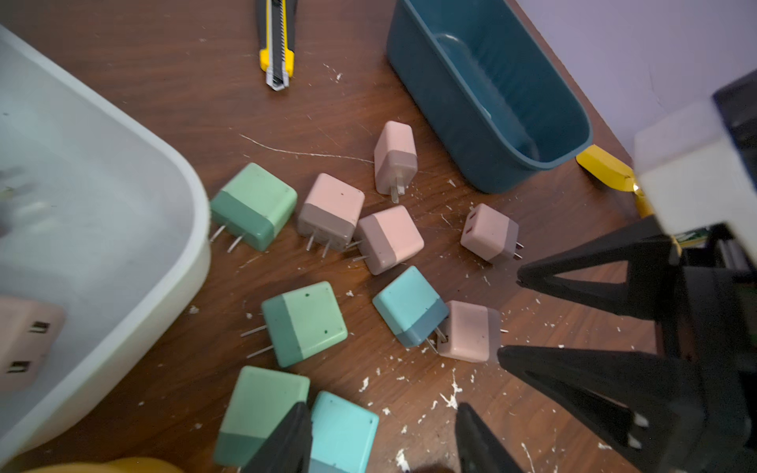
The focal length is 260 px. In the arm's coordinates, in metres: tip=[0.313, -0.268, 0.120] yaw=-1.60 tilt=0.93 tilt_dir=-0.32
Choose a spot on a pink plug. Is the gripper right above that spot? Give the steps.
Pink plug: at (395, 156)
Spot straight below the gripper: (334, 396)
Error right in the image ≈ 0.036 m
Error up in the image ≈ 0.167 m
Image right, in the arm's axes = (cos(yaw), sin(yaw)) = (cos(-1.60), sin(-1.60)) = (-0.029, -1.000)
Image up, in the arm's axes = (-sin(yaw), cos(yaw)) = (1.000, -0.029)
Move = error right × image right + error up × image up = 0.036 × (-0.029, -1.000) + 0.167 × (1.000, -0.029) = (0.166, -0.041) m
New position = tip + move = (0.313, -0.268) + (0.166, -0.041) = (0.479, -0.309) m
Distance to move = √(0.166² + (-0.041)²) = 0.171 m
Lined up (within 0.02 m)? 0.171 ≥ 0.02, so no
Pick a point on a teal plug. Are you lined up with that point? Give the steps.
Teal plug: at (414, 311)
Spot straight below the gripper: (334, 396)
Error right in the image ≈ 0.056 m
Error up in the image ≈ 0.052 m
Image right, in the arm's axes = (cos(yaw), sin(yaw)) = (cos(-1.60), sin(-1.60)) = (-0.029, -1.000)
Image up, in the arm's axes = (-sin(yaw), cos(yaw)) = (1.000, -0.029)
Move = error right × image right + error up × image up = 0.056 × (-0.029, -1.000) + 0.052 × (1.000, -0.029) = (0.050, -0.058) m
New position = tip + move = (0.313, -0.268) + (0.050, -0.058) = (0.363, -0.326) m
Distance to move = √(0.050² + (-0.058)²) = 0.077 m
Lined up (within 0.02 m)? 0.077 ≥ 0.02, so no
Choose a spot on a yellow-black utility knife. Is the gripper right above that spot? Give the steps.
Yellow-black utility knife: at (274, 40)
Spot straight below the gripper: (334, 396)
Error right in the image ≈ -0.075 m
Error up in the image ≈ 0.283 m
Image right, in the arm's axes = (cos(yaw), sin(yaw)) = (cos(-1.60), sin(-1.60)) = (-0.029, -1.000)
Image up, in the arm's axes = (-sin(yaw), cos(yaw)) = (1.000, -0.029)
Move = error right × image right + error up × image up = -0.075 × (-0.029, -1.000) + 0.283 × (1.000, -0.029) = (0.285, 0.067) m
New position = tip + move = (0.313, -0.268) + (0.285, 0.067) = (0.598, -0.201) m
Distance to move = √(0.285² + 0.067²) = 0.293 m
Lined up (within 0.02 m)? 0.293 ≥ 0.02, so no
